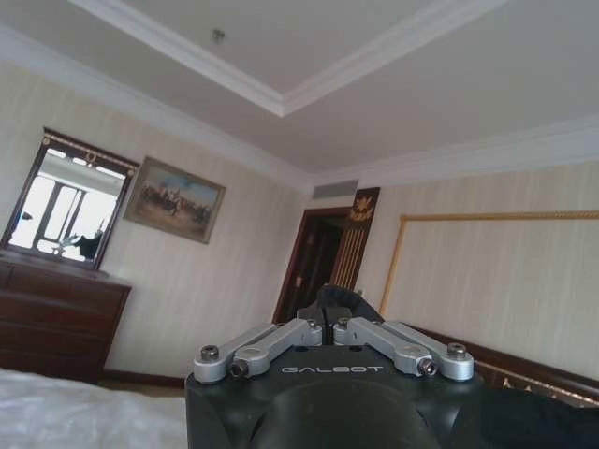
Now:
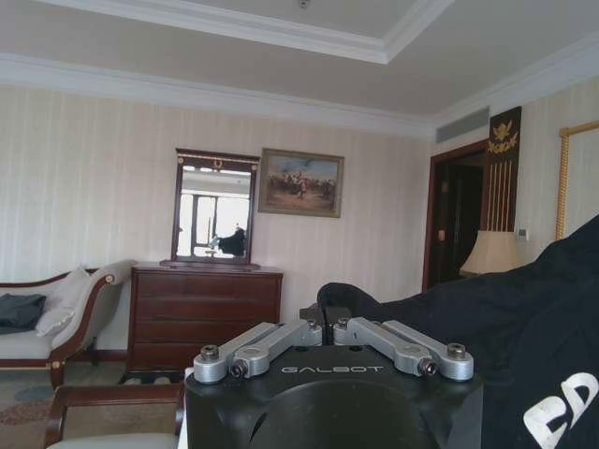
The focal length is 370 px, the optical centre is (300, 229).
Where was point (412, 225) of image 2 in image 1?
[274, 267]
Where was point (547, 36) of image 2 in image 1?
[405, 140]
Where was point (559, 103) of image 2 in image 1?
[405, 193]
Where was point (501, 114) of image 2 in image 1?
[365, 189]
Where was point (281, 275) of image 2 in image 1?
[129, 289]
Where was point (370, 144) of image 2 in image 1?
[253, 183]
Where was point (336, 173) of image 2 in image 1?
[214, 201]
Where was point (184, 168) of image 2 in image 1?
[50, 151]
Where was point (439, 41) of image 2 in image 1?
[327, 114]
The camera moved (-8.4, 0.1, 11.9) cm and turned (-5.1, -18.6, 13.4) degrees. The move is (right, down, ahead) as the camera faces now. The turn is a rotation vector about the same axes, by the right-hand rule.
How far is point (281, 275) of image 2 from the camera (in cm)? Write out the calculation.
Match in image 1: (129, 289)
Lens distortion: small
Corrected for the turn = (129, 289) rotated by (5.1, 18.6, -13.4) degrees = (273, 273)
Parallax in x = 273 − 281 = -8 px, too small to triangulate
Depth by eye ≈ 302.7 cm
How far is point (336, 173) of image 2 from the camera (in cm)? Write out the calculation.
Match in image 1: (214, 201)
Lens distortion: small
Corrected for the turn = (214, 201) rotated by (5.1, 18.6, -13.4) degrees = (327, 175)
Parallax in x = 327 − 336 = -9 px, too small to triangulate
Depth by eye ≈ 362.3 cm
